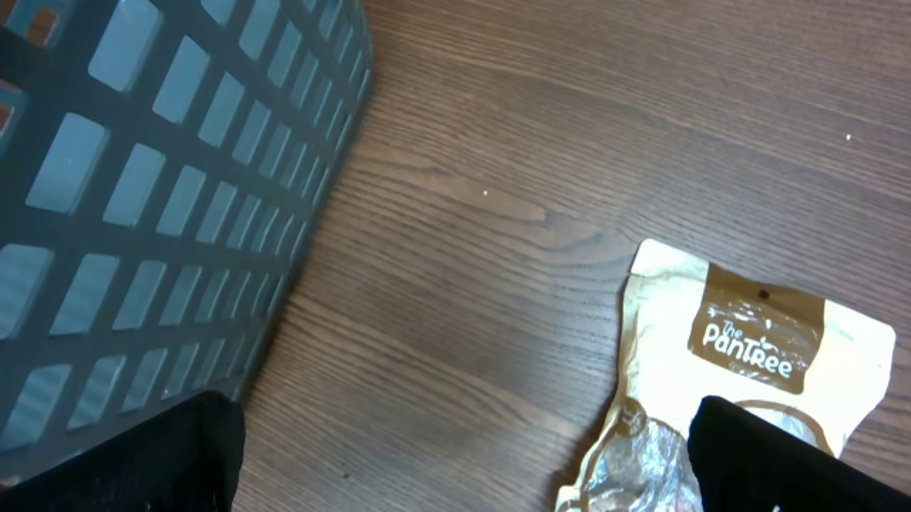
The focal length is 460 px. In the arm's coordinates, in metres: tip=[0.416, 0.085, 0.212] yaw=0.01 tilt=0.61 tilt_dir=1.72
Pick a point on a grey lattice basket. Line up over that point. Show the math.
Grey lattice basket: pixel (181, 101)
Spot straight below the gripper: (485, 354)
Offset right in the picture ≈ -0.095 m
Offset up in the picture ≈ 0.091 m
Picture right, in the arm's axes = (cos(yaw), sin(yaw)) = (cos(0.01), sin(0.01)) = (1.000, 0.010)
Picture up, in the arm's axes = (-sin(yaw), cos(yaw)) = (-0.010, 1.000)
Move = offset right × picture right + offset up × picture up = -0.095 × (1.000, 0.010) + 0.091 × (-0.010, 1.000) = (-0.096, 0.090) m
Goal = tip + move = (0.416, 0.085) + (-0.096, 0.090) = (0.320, 0.175) m
Length of the move = √((-0.096)² + 0.090²) = 0.132 m
Lined up already (within 0.02 m)? 0.132 ≥ 0.02, so no
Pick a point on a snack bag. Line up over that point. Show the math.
Snack bag: pixel (748, 342)
Spot straight below the gripper: (485, 354)
Offset right in the picture ≈ 0.157 m
Offset up in the picture ≈ 0.011 m
Picture right, in the arm's axes = (cos(yaw), sin(yaw)) = (cos(0.01), sin(0.01)) = (1.000, 0.010)
Picture up, in the arm's axes = (-sin(yaw), cos(yaw)) = (-0.010, 1.000)
Move = offset right × picture right + offset up × picture up = 0.157 × (1.000, 0.010) + 0.011 × (-0.010, 1.000) = (0.157, 0.013) m
Goal = tip + move = (0.416, 0.085) + (0.157, 0.013) = (0.573, 0.098) m
Length of the move = √(0.157² + 0.013²) = 0.158 m
Lined up already (within 0.02 m)? 0.158 ≥ 0.02, so no
